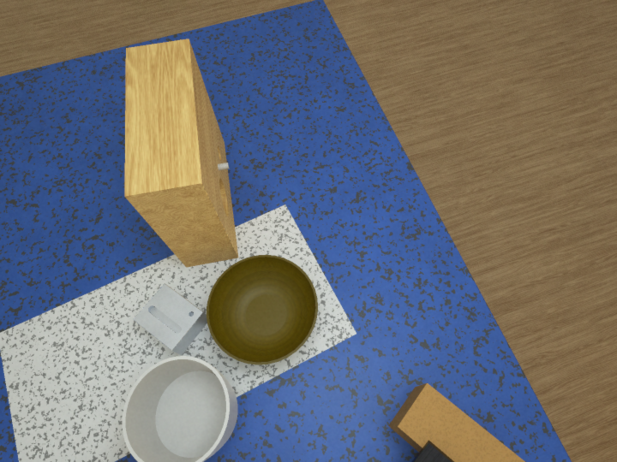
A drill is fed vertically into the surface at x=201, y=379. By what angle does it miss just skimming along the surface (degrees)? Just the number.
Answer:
90
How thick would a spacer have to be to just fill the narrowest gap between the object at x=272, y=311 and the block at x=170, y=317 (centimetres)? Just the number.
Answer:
0.8
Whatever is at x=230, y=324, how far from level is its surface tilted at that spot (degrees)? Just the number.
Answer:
42
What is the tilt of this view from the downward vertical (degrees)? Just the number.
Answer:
25
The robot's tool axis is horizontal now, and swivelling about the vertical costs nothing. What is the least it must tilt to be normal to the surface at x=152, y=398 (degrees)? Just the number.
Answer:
5
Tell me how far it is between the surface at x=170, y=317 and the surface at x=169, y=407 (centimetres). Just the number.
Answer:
10.7
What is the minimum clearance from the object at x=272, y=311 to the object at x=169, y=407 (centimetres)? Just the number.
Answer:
2.0
